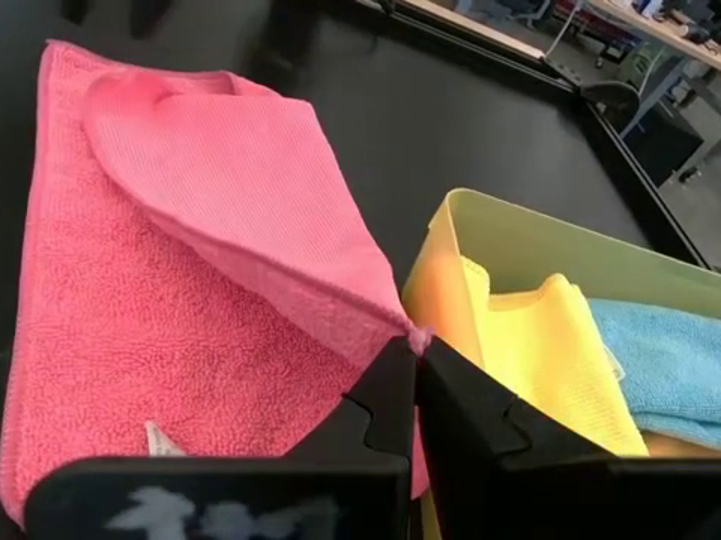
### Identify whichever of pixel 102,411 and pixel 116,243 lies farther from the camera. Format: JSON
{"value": "pixel 116,243"}

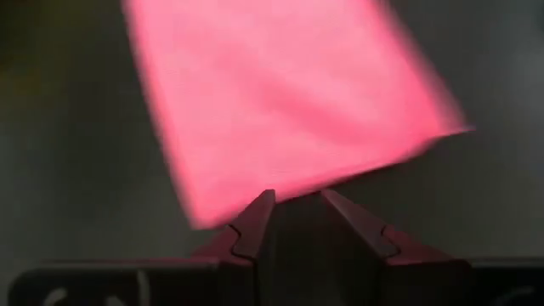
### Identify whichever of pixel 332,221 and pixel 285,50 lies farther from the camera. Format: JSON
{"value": "pixel 285,50"}

